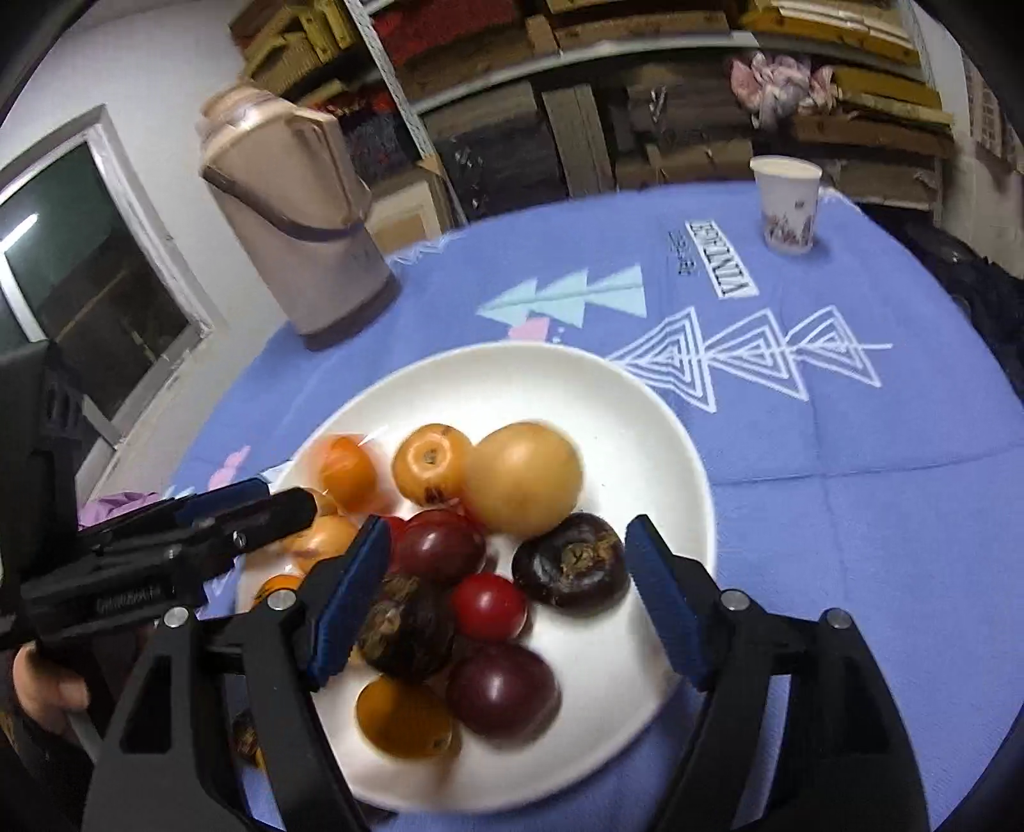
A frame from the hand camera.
For the small orange fruit located at (x=346, y=469) to get to the small tan round fruit located at (x=524, y=472), it must be dragged across the image to the right.
Taking the dark brown fruit located at (x=574, y=567) as reference, the small orange fruit located at (x=346, y=469) appears on the left side in the photo.
